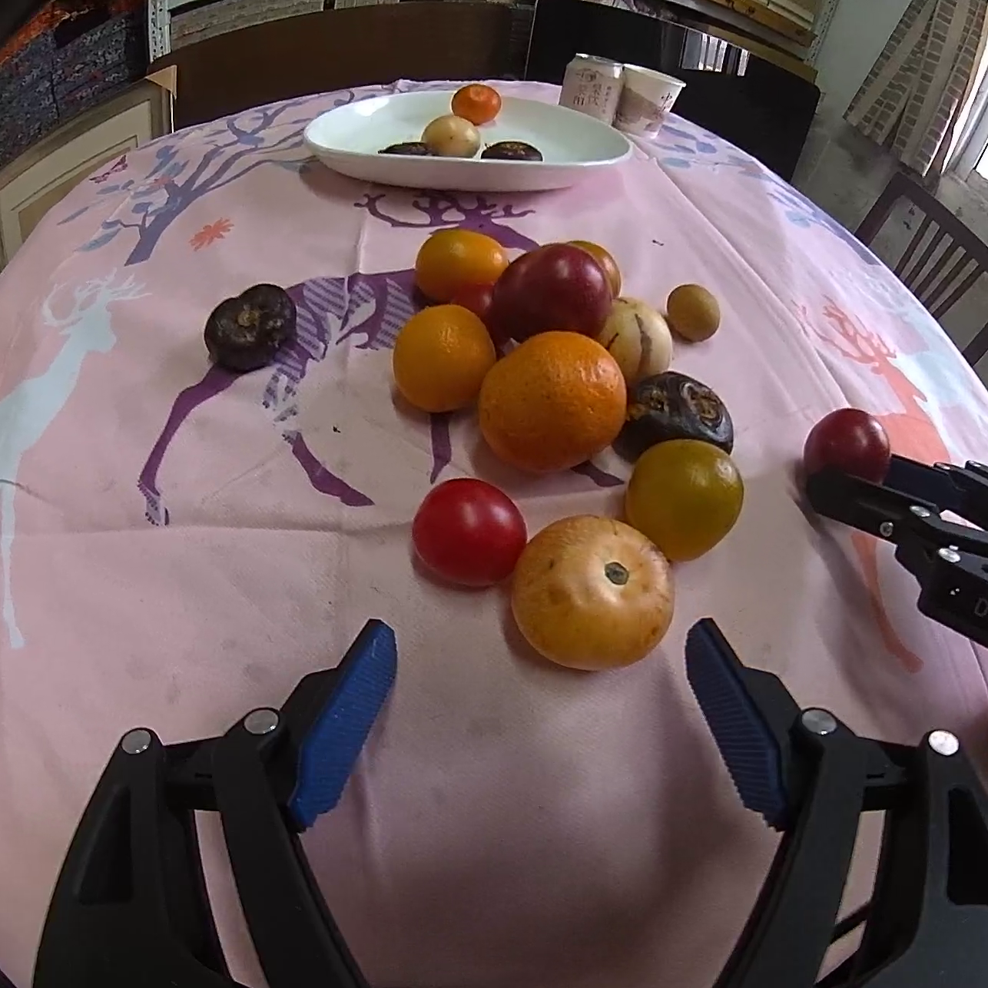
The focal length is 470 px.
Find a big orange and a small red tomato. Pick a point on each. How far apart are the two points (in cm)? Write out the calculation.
Big orange: at (553, 400), depth ≈ 12.6 cm
Small red tomato: at (468, 532), depth ≈ 12.1 cm
Offset in the image plane ≈ 4.2 cm
Depth offset = 12.6 - 12.1 = 0.5 cm
Straight-line distance = sqrt(offset in the image plane^2 + depth offset^2) = sqrt(4.2^2 + 0.5^2) = 4.2 cm
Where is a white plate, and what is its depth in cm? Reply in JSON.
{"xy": [575, 144], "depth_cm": 32.5}
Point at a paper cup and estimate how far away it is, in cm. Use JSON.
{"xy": [634, 105], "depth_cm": 37.7}
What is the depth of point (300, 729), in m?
0.072
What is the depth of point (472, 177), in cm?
22.5
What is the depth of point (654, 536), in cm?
13.3
